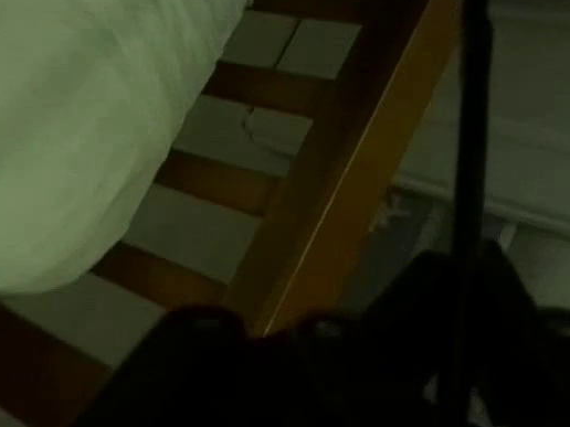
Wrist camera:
Between the point at (262, 152) and the point at (3, 6), the one lying at greater depth is the point at (262, 152).
Between the point at (251, 71) and the point at (56, 200), the one lying at greater depth is the point at (251, 71).
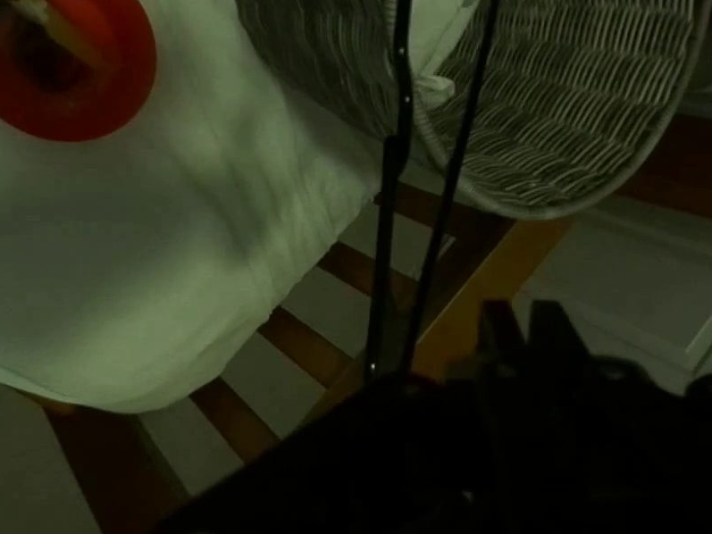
Between the point at (196, 200) and the red dish at (134, 57), the one lying at greater depth is the point at (196, 200).
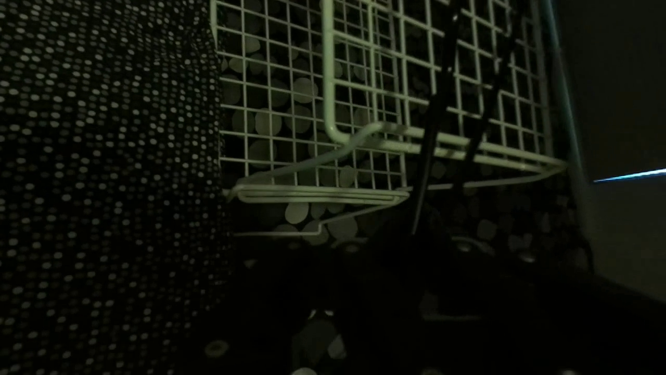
Between the point at (93, 21) and the point at (254, 29), the one lying at greater depth is the point at (254, 29).
